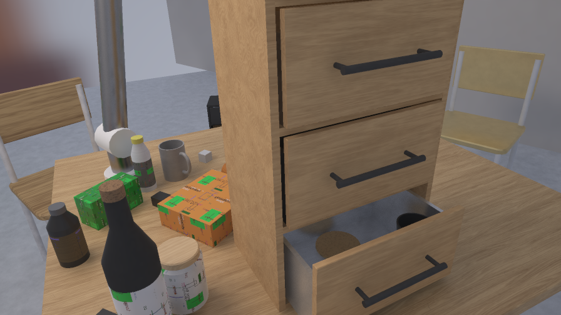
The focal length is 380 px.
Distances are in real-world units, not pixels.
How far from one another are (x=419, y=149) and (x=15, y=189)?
68.18 inches

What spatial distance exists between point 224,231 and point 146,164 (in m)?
0.317

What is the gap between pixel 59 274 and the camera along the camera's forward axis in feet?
2.559

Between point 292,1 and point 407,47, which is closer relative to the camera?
point 292,1

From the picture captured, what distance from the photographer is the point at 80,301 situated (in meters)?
0.714

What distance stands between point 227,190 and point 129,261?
0.422 meters

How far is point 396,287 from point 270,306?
22.9 cm

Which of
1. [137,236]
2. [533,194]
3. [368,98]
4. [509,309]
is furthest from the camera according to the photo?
[533,194]

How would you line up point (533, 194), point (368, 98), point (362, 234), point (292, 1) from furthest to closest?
point (533, 194)
point (362, 234)
point (368, 98)
point (292, 1)

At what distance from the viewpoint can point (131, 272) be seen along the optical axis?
51.7 cm

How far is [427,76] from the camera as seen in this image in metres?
0.600

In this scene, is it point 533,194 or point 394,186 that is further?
point 533,194

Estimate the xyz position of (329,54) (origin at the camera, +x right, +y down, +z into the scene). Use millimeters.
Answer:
(64, -135, 500)

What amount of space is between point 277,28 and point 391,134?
0.904 ft

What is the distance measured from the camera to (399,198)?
0.789 meters

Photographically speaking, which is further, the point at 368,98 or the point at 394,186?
the point at 394,186

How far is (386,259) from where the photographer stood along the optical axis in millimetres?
608

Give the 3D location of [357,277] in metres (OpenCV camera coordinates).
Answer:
(0.118, 0.186, 0.591)

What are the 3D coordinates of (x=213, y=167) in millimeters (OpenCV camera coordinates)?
(-202, 31, 1165)

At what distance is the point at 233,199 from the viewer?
2.530 ft

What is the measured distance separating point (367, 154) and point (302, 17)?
0.801ft

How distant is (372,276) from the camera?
609 millimetres

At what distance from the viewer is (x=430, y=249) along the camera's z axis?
65.9 cm
